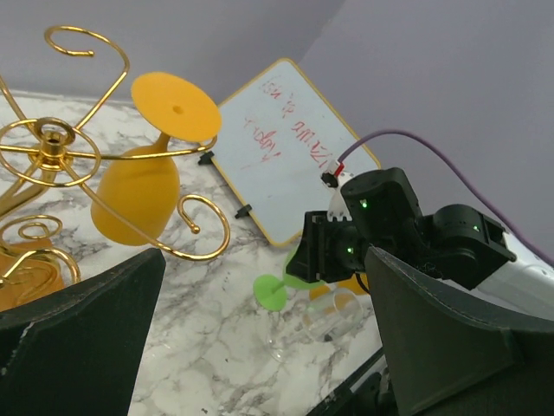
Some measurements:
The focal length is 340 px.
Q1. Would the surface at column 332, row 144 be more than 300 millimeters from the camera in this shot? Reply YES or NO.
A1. YES

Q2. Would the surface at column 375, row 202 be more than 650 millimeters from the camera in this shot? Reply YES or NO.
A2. NO

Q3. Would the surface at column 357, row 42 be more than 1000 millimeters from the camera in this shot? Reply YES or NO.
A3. NO

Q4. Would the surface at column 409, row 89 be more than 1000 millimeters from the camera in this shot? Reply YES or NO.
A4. NO

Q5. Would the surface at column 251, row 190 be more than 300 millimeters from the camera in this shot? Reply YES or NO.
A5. YES

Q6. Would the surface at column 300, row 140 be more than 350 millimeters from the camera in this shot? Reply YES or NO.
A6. YES

